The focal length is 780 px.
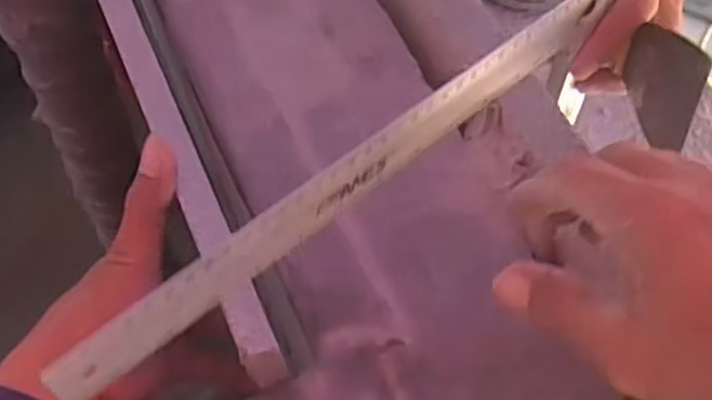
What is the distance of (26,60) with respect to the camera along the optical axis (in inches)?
31.60

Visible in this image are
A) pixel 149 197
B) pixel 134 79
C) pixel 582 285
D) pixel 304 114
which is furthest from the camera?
pixel 304 114

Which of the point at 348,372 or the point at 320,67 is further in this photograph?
the point at 320,67

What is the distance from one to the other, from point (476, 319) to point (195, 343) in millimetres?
171

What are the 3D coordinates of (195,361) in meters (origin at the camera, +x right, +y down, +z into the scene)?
(-0.098, 0.099, 0.473)

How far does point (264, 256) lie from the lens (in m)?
0.355

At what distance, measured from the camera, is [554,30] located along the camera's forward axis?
1.356 feet

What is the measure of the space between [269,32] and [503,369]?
0.905 ft

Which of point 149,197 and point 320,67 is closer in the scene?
point 149,197

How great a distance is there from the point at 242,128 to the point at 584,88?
0.708 ft

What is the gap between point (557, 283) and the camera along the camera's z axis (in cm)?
32.1

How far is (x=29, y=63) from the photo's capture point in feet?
2.635

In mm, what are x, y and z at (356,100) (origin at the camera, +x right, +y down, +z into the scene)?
(0, -65, 511)

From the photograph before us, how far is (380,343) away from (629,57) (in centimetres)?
22.1

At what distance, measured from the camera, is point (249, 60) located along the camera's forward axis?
0.526 m

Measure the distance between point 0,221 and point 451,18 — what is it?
59.24 inches

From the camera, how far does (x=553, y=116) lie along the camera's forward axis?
43.8 centimetres

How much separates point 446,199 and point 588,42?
121mm

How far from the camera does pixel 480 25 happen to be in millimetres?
469

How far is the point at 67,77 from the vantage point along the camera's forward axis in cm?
80.6

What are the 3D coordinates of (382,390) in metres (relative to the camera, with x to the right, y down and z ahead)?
(0.014, 0.103, 0.420)

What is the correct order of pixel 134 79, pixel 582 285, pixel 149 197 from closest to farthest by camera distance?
1. pixel 582 285
2. pixel 149 197
3. pixel 134 79

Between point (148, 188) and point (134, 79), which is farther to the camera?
point (134, 79)
